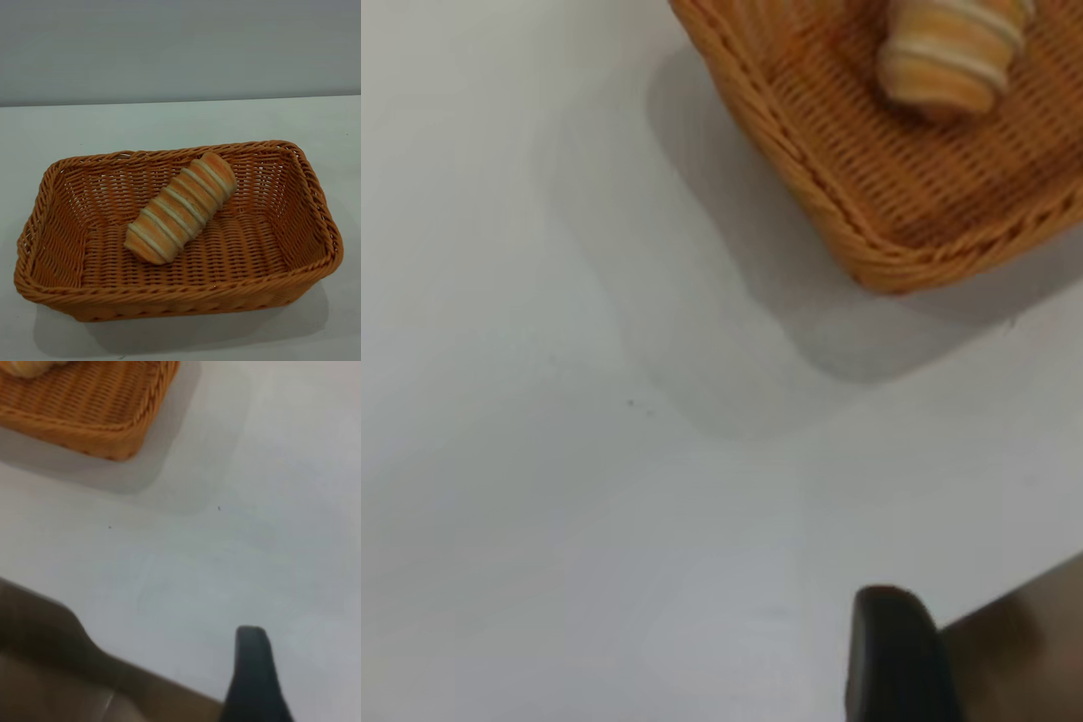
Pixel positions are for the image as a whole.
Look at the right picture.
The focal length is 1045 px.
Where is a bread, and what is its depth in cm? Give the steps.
Pixel: (949, 60)
Opposite edges: (878, 59), (1014, 59)
Span in pixels = 1014 - 878 = 136 px
Actual span ≈ 5.9 cm
Distance from the camera = focal length · actual span / span in pixels = 1045 · 5.9 / 136 = 45.3 cm
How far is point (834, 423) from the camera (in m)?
0.448
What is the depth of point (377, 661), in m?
0.407
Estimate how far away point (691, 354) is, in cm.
46.2
